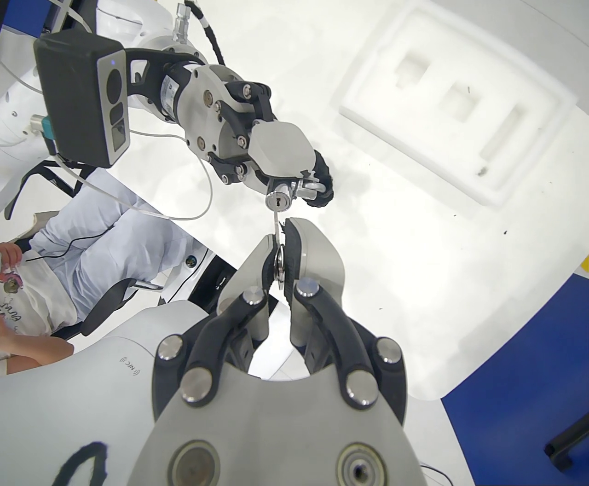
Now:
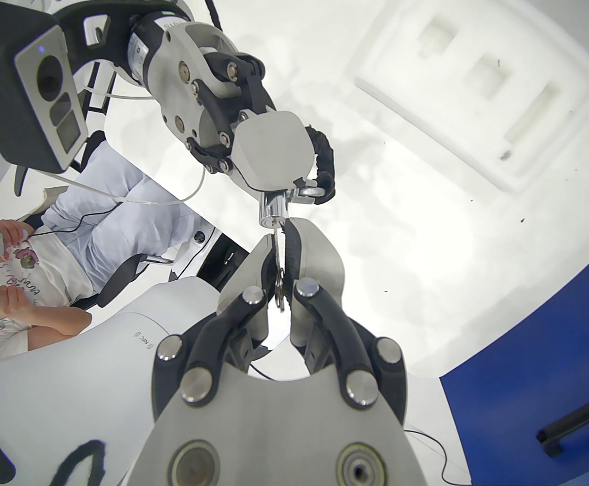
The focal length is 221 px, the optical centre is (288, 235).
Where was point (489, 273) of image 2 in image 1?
[479, 286]
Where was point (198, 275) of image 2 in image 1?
[188, 299]
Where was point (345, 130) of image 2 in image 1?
[332, 154]
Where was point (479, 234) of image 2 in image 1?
[465, 247]
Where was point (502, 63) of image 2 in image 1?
[472, 90]
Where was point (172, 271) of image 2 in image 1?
[161, 298]
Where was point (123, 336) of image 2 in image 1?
[107, 361]
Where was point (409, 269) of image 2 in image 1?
[401, 285]
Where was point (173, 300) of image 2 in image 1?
[162, 324]
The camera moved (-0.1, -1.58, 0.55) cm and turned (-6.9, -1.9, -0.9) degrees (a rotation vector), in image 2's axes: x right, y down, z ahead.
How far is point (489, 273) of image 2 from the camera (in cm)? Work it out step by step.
Same point in image 1: (479, 286)
Lens distortion: too large to triangulate
Depth: about 37.6 cm
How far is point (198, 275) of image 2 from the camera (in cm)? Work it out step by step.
Same point in image 1: (188, 299)
Lens distortion: small
Without the rotation = (188, 299) rotated by (6.9, 1.9, 0.9) degrees = (198, 269)
Disparity in y = 269 - 275 = -6 px, too small to triangulate
Depth: about 89.7 cm
